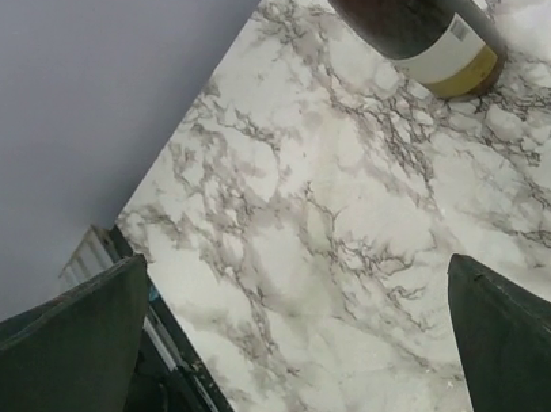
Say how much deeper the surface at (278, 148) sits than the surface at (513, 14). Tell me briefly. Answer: Estimated 0.139 meters.
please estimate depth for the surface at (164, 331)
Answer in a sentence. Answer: It's 0.631 meters away.
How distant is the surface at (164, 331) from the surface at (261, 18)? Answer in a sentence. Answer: My estimate is 0.402 meters.
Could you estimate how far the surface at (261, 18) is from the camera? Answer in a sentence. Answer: It's roughly 0.675 meters from the lens.
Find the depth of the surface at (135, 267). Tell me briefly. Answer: Looks like 0.142 meters.
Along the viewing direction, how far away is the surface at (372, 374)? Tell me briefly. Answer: 0.444 meters, roughly.
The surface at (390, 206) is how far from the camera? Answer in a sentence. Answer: The depth is 0.478 meters.
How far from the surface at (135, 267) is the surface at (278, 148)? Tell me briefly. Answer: 0.455 meters or so.
